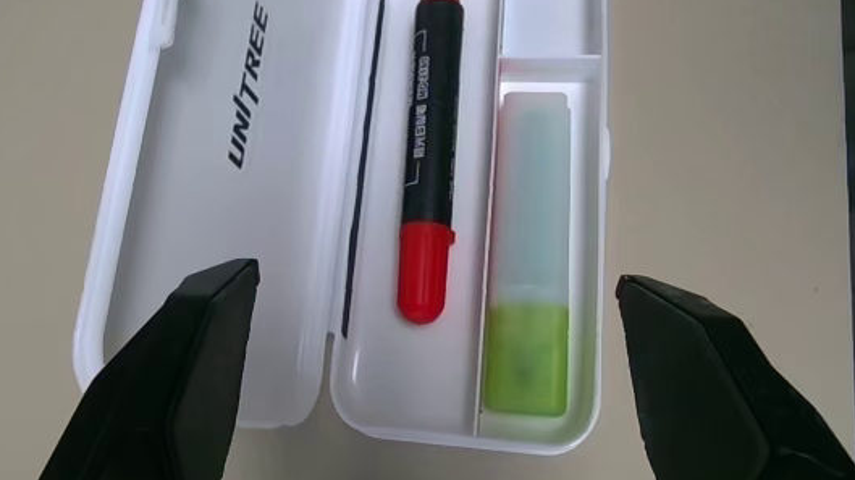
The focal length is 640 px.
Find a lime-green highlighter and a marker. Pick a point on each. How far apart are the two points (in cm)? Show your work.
Lime-green highlighter: at (529, 272), depth ≈ 21.4 cm
Marker: at (429, 235), depth ≈ 21.5 cm
Gap across the image ≈ 3.6 cm
Depth gap = 21.5 − 21.4 = 0.1 cm
Straight-line distance = √(gap across the image² + depth gap²) = √(3.6² + 0.1²) = 3.6 cm
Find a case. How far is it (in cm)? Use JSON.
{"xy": [259, 149], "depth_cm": 19.7}
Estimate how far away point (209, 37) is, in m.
0.180
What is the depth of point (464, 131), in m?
0.235
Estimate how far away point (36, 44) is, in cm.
27.9
